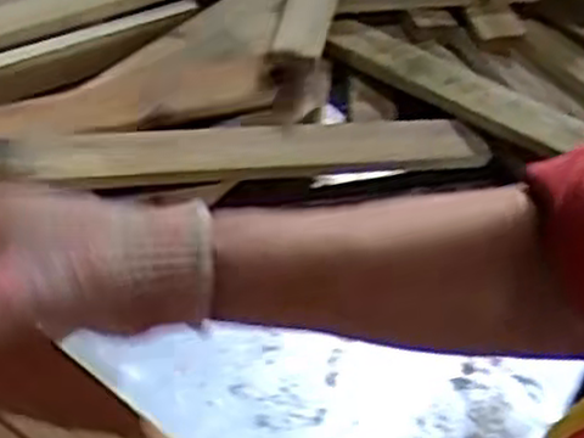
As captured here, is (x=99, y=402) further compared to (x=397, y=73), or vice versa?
(x=397, y=73)

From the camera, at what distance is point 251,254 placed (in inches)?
16.52

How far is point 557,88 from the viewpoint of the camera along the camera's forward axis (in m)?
0.99

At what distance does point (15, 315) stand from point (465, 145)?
645 mm

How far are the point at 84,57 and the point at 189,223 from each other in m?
0.63

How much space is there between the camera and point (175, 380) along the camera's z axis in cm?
72.7

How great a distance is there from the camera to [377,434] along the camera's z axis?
2.373 feet

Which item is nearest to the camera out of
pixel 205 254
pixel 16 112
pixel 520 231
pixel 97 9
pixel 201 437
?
pixel 205 254

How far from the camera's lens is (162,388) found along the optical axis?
71.9cm

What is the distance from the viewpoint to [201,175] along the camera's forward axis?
2.774 feet

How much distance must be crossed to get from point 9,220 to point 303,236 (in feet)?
0.45

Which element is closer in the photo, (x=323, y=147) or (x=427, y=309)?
(x=427, y=309)

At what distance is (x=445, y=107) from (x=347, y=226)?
564mm

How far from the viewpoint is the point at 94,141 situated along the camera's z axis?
83.4cm

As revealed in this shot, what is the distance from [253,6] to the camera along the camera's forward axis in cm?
107.2

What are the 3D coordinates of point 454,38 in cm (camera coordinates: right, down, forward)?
(18.7, -20.9, 106.3)

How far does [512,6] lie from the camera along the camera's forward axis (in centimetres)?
107.8

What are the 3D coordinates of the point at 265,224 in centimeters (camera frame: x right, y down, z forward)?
(-1.3, 0.3, 42.8)

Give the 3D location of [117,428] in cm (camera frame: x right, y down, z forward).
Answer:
(-8.8, 10.6, 45.2)

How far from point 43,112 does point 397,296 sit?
52.1 centimetres

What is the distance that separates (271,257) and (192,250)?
39 mm

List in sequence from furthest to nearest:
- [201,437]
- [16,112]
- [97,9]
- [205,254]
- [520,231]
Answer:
[97,9] → [16,112] → [201,437] → [520,231] → [205,254]

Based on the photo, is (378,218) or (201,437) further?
(201,437)
